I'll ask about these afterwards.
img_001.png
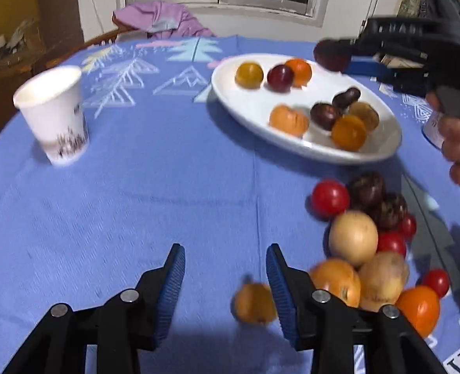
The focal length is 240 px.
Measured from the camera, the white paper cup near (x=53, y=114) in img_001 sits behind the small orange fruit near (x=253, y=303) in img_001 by 3.2 centimetres.
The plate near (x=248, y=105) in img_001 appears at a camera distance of 28.8 centimetres.
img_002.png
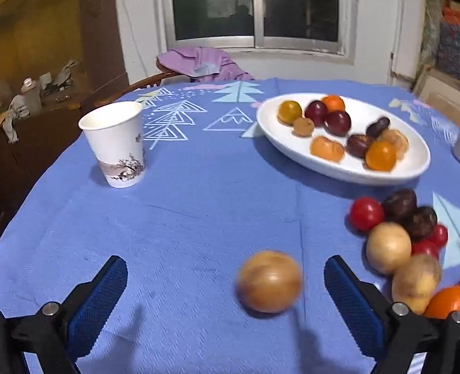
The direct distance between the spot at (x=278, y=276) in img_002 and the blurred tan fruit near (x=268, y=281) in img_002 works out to 0.6 centimetres.
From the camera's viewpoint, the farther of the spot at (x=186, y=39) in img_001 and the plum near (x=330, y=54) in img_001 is the spot at (x=186, y=39) in img_001.
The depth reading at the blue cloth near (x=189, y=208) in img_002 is 23.4 centimetres.
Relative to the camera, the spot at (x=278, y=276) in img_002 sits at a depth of 13.0 centimetres.
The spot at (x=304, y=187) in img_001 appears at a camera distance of 21.7 centimetres.
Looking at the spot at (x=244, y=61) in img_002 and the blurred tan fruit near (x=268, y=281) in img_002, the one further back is the spot at (x=244, y=61) in img_002.
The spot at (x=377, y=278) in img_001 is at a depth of 12.7 centimetres.
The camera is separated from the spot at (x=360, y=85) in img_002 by 56.7 centimetres.
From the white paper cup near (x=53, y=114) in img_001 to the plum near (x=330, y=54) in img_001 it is 25.9 centimetres.
